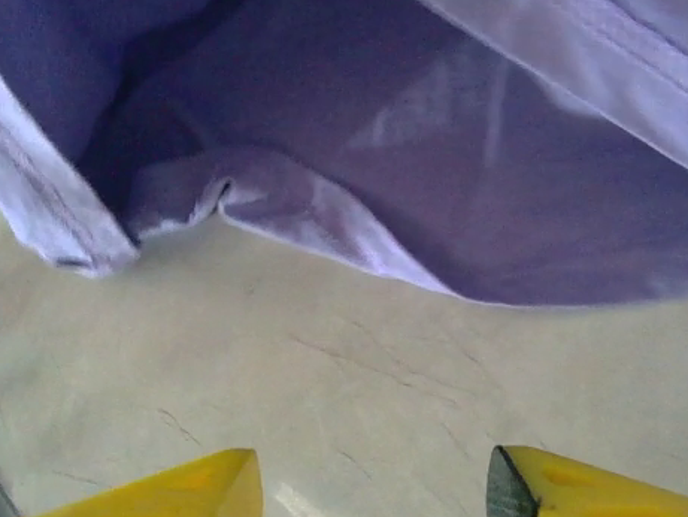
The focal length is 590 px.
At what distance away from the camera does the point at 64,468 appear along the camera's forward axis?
0.958 feet

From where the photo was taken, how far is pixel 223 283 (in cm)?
27.4

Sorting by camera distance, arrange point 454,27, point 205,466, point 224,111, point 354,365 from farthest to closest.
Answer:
point 224,111 > point 454,27 > point 354,365 > point 205,466

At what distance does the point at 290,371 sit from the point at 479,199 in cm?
10.2

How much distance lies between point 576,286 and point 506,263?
1.00 inches

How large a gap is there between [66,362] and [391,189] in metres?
0.200

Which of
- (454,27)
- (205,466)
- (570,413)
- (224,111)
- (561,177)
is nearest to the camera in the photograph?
(205,466)

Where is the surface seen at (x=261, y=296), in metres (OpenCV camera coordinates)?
(-0.036, 0.017, 0.260)

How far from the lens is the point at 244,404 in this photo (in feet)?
0.815

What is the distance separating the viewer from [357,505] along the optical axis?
0.690ft

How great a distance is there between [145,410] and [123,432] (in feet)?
0.055

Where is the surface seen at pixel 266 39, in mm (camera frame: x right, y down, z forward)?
(-40, -115, 309)

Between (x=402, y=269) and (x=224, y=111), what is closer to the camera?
(x=402, y=269)

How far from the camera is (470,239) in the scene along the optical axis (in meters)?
0.217

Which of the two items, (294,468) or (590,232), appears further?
(294,468)

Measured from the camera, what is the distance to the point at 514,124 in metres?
0.221

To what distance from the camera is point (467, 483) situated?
19.3 centimetres

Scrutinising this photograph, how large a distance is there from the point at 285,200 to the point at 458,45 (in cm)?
10.1

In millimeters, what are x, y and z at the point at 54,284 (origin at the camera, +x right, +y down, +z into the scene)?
(-165, 15, 340)

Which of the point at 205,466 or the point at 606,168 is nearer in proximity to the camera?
the point at 205,466

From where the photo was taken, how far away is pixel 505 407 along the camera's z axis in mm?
194

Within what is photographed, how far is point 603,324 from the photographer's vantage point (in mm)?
185

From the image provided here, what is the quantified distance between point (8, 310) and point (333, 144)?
0.759 ft
